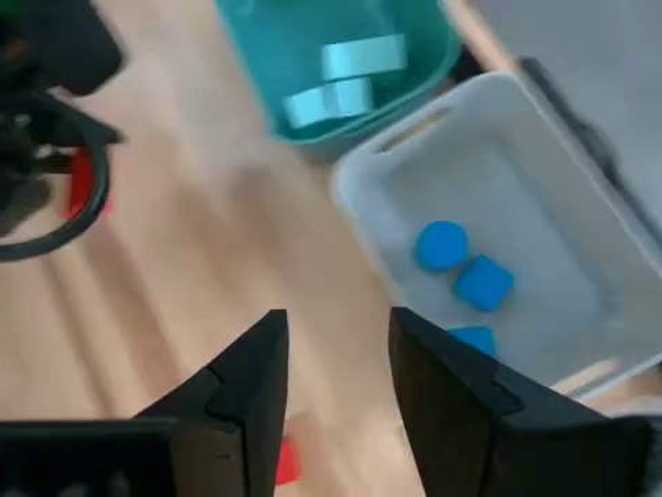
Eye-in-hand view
Which side, left or right, should the arm veer to avoid clipping the small blue block at (483, 285)?
A: right
B: left
B
Which way, right or left, should the small blue block at (483, 285) be pushed, as seen from the camera, to bring it to the middle of the picture?
A: left
B: right
A
